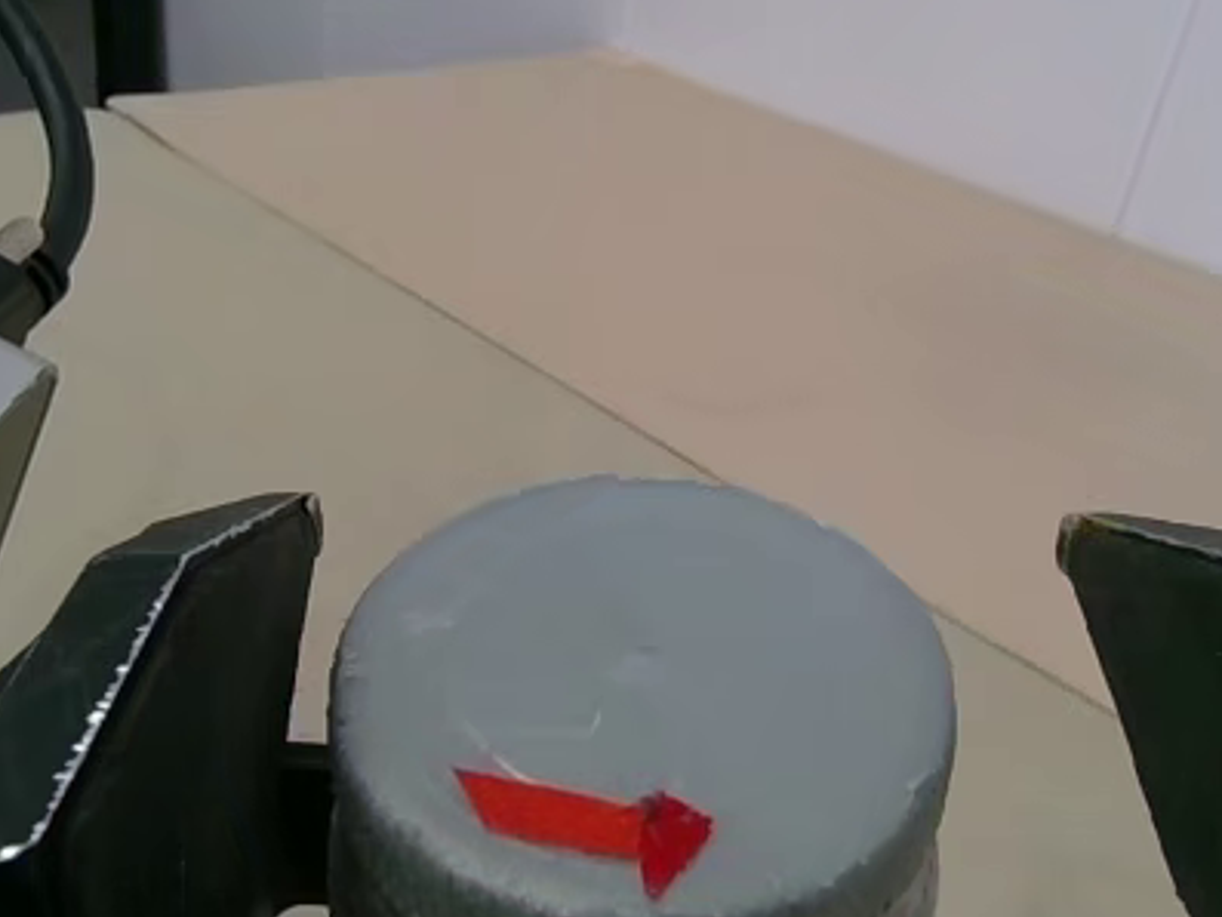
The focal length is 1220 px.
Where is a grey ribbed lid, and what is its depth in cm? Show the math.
Location: (644, 669)
Opposite edges: (333, 743), (952, 743)
Size in pixels = 952 - 333 = 619 px
Real size ≈ 4.0 cm
Depth = focal length · real size / size in pixels = 1220 · 4.0 / 619 = 7.9 cm
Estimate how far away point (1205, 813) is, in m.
0.08
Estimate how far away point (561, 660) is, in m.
0.08
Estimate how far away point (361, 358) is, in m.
0.43
